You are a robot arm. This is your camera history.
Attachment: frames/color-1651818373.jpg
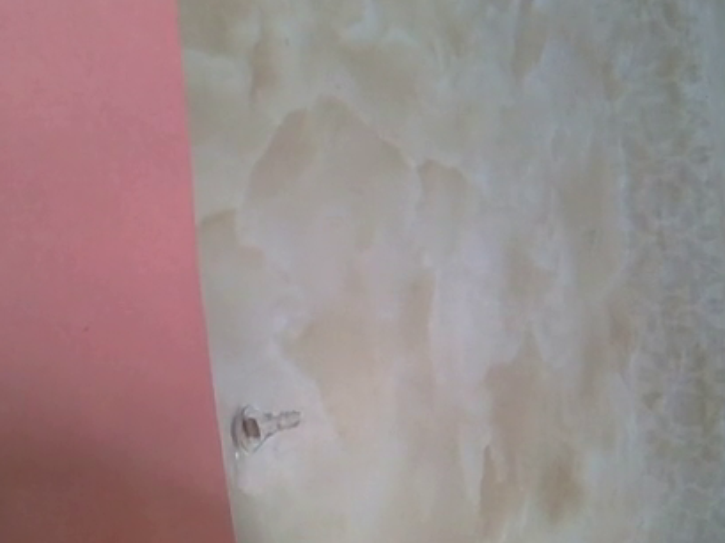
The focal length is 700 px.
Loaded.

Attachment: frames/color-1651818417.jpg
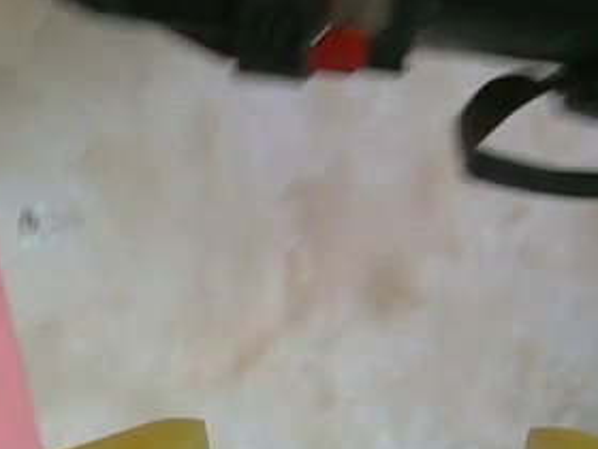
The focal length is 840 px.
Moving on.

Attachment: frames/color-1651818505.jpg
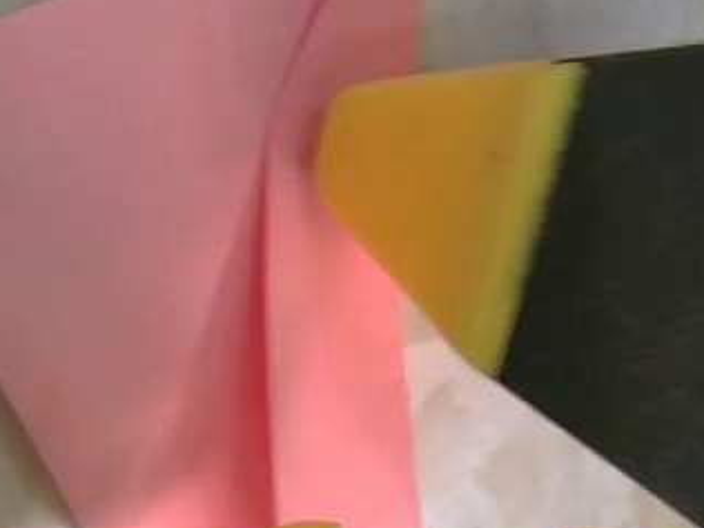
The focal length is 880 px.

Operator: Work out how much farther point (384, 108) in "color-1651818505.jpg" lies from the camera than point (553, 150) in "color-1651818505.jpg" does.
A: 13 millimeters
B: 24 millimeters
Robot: B: 24 millimeters
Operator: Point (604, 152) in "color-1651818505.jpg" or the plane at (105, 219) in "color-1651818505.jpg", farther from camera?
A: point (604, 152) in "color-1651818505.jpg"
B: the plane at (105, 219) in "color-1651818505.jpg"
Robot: B: the plane at (105, 219) in "color-1651818505.jpg"
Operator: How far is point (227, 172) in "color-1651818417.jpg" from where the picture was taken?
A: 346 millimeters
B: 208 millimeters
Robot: B: 208 millimeters
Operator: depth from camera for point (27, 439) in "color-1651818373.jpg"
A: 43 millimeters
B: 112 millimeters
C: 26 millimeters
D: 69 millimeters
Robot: D: 69 millimeters
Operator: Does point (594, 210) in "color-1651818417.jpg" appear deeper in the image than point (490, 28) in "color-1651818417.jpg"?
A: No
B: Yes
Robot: B: Yes
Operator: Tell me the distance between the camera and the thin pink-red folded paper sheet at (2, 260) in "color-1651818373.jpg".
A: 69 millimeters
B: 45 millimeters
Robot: A: 69 millimeters
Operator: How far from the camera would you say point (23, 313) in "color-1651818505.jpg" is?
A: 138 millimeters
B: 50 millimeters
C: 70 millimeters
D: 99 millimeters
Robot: D: 99 millimeters
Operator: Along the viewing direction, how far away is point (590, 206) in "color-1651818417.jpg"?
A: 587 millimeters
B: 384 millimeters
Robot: B: 384 millimeters
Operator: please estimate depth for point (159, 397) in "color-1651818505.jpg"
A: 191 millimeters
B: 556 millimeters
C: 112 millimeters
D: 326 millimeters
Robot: C: 112 millimeters
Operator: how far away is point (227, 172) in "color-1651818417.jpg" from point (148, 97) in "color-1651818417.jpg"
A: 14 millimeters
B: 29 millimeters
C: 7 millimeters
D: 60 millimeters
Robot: B: 29 millimeters
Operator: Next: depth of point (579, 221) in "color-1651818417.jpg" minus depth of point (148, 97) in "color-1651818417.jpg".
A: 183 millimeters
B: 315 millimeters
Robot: A: 183 millimeters
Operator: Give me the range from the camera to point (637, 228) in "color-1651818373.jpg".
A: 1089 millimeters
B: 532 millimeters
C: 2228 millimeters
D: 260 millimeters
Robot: D: 260 millimeters
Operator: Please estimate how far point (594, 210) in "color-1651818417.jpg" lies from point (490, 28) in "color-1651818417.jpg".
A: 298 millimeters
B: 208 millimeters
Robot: A: 298 millimeters
